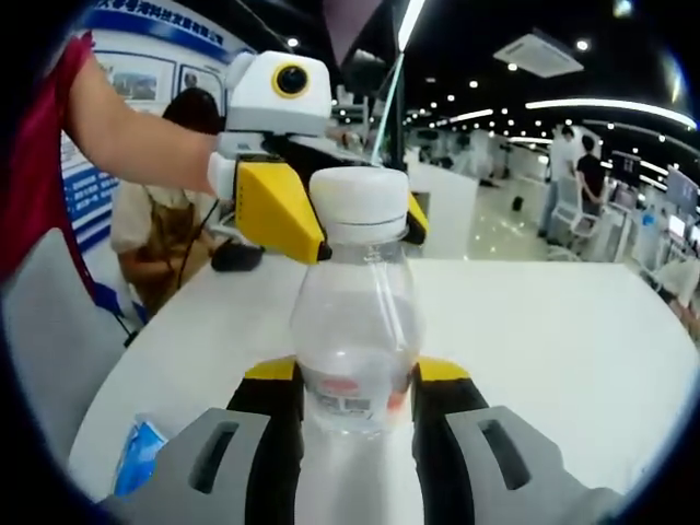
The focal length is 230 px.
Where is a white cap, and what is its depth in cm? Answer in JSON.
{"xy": [361, 201], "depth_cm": 6.6}
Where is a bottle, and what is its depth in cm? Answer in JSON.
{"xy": [356, 319], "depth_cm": 7.8}
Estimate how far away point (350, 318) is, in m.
0.079
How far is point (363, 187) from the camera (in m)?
0.064
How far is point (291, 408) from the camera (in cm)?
6.8
